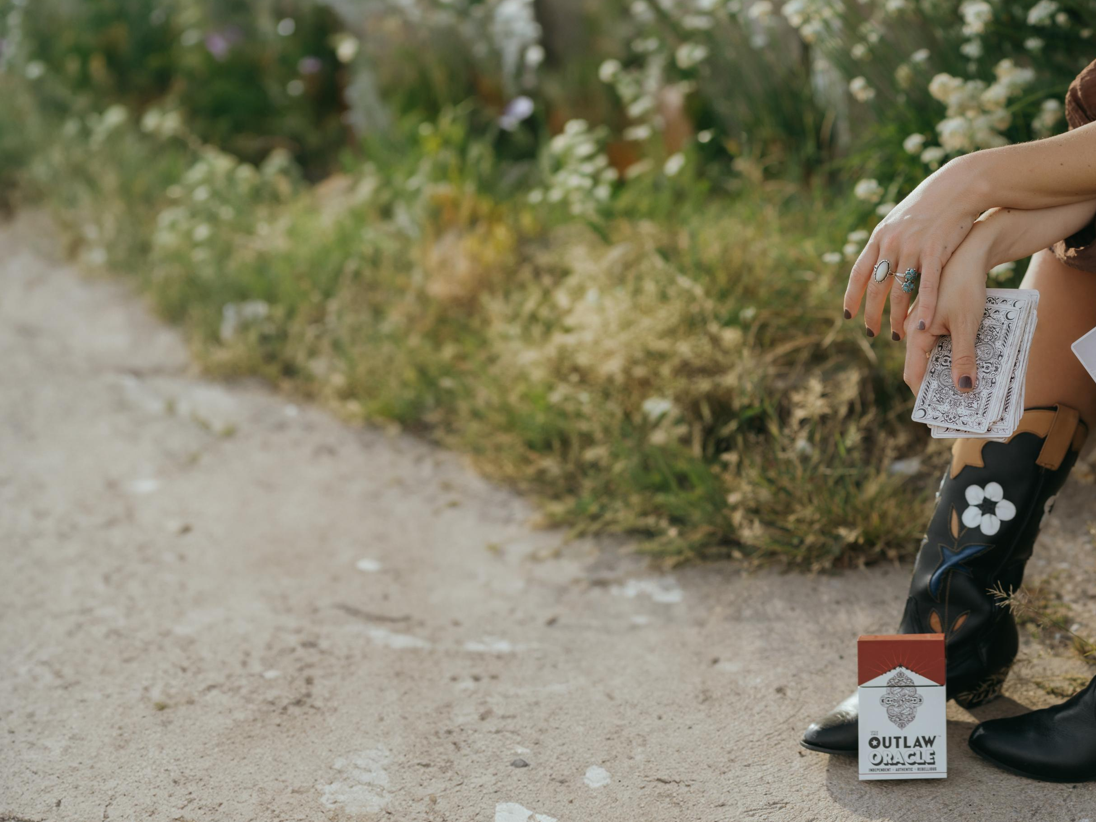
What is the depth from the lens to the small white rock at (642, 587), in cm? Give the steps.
Edge pixels: (610, 590), (682, 590)
Physical size parallel to the image plane ≈ 15.4 cm
Apparent size = 682 - 610 = 72 px
Focal length ≈ 1030 px
Depth = focal length · physical size / apparent size = 1030 · 15.4 / 72 = 220.3 cm
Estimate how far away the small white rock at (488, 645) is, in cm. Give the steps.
Edge pixels: (462, 646), (514, 645)
Physical size parallel to the image plane ≈ 10.0 cm
Apparent size = √((514 - 462)² + (646 - 645)²) = 52 px
Depth = focal length · physical size / apparent size = 1030 · 10.0 / 52 = 198.1 cm
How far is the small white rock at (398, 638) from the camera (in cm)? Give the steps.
Edge pixels: (365, 631), (430, 647)
Physical size parallel to the image plane ≈ 13.1 cm
Apparent size = √((430 - 365)² + (647 - 631)²) = 67 px
Depth = focal length · physical size / apparent size = 1030 · 13.1 / 67 = 201.4 cm
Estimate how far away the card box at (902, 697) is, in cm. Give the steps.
Edge pixels: (900, 635), (902, 779)
Physical size parallel to the image plane ≈ 21.0 cm
Apparent size = √((902 - 900)² + (779 - 635)²) = 144 px
Depth = focal length · physical size / apparent size = 1030 · 21.0 / 144 = 150.2 cm
